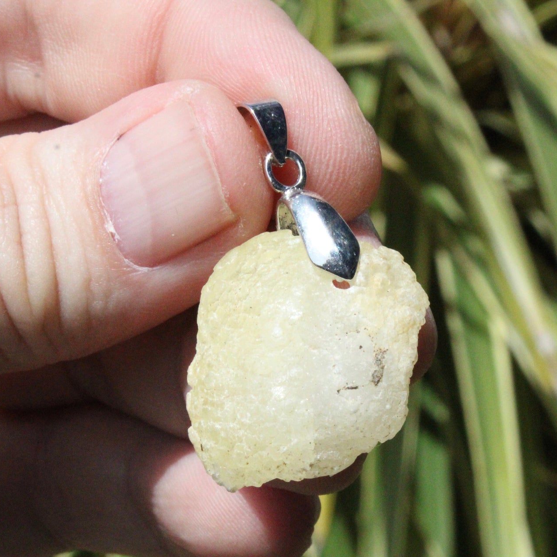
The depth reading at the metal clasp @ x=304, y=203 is 90 mm.
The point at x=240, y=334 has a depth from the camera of 86 mm.
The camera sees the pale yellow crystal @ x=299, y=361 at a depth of 84 mm.
